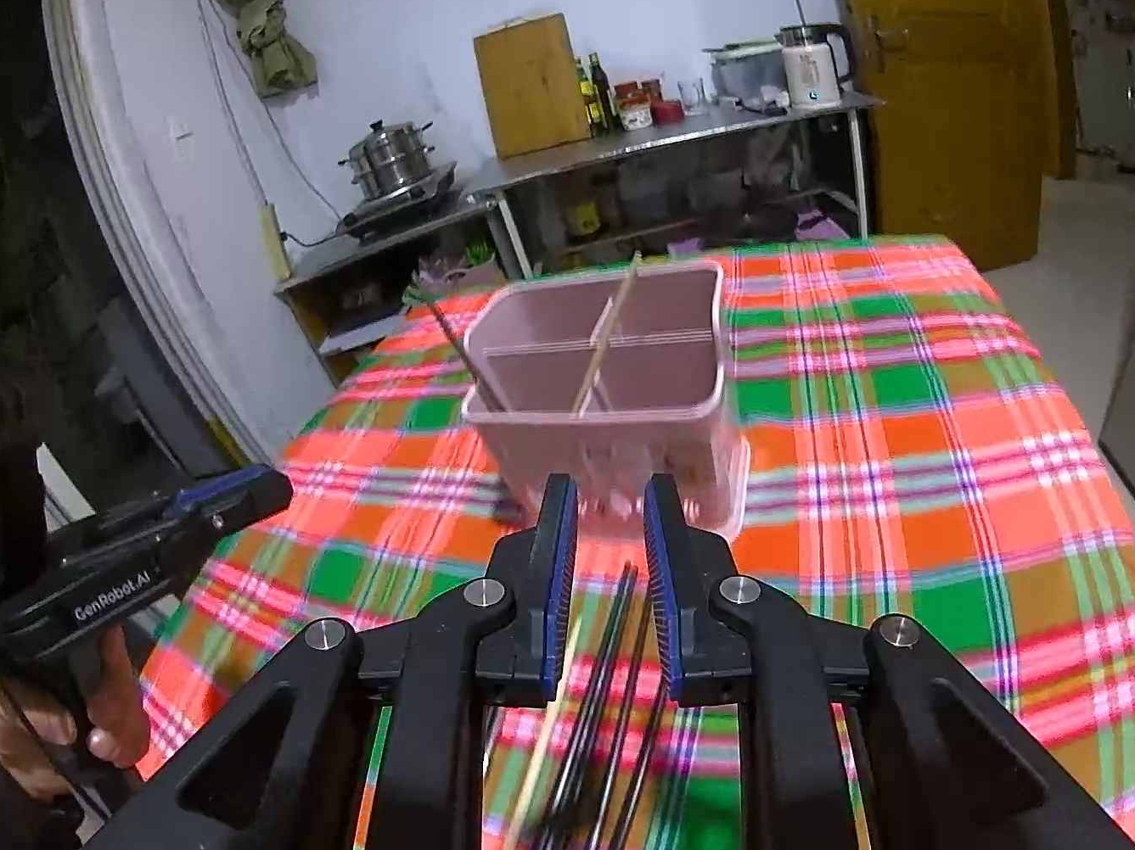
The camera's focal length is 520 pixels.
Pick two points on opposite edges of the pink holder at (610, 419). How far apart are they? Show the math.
Real span ~ 16.2 cm
Edges: (585, 273), (619, 531)
Span in the image = sqrt((619 - 585)**2 + (531 - 273)**2) = 260 px
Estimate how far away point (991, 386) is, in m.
0.313
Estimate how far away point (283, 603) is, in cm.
32.8
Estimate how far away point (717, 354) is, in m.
0.259
